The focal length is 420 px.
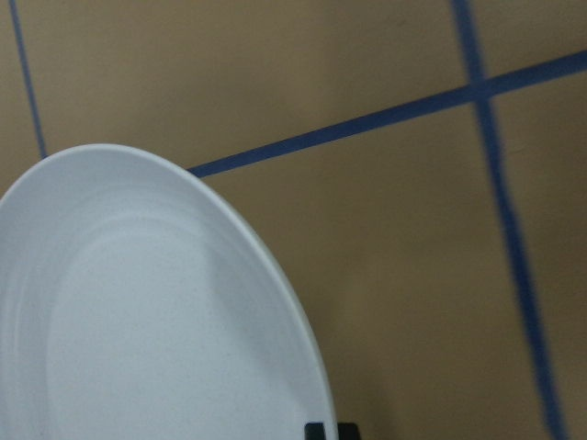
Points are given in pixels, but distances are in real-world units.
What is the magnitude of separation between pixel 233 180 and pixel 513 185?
18.1cm

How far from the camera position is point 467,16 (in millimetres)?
240

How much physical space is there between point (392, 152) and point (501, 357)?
136mm

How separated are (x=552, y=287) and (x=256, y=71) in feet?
0.751

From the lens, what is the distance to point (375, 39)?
26.2cm

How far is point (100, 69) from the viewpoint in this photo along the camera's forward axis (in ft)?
1.157

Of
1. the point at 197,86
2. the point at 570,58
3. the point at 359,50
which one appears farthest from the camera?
the point at 197,86

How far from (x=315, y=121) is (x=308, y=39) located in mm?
54

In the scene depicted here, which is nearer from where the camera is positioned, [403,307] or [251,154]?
[403,307]

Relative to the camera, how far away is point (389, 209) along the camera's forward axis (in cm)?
26.6

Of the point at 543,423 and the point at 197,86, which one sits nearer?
the point at 543,423

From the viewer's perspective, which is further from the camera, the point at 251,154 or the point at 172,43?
the point at 172,43

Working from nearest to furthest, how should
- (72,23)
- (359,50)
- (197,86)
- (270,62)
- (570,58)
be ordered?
1. (570,58)
2. (359,50)
3. (270,62)
4. (197,86)
5. (72,23)

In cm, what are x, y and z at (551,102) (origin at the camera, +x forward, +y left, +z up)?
(22.6, -13.8, 6.3)

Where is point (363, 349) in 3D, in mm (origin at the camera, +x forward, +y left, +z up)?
(277, -46, -85)

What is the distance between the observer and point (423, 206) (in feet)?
0.843

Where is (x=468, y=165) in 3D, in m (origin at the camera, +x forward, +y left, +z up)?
(0.245, -0.102, 0.031)

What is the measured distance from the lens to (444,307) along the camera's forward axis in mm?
256

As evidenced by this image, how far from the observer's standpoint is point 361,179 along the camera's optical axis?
0.272 meters

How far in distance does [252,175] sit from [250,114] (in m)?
0.044

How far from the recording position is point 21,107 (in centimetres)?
39.5

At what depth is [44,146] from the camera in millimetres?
386

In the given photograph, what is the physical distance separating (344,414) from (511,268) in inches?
5.61
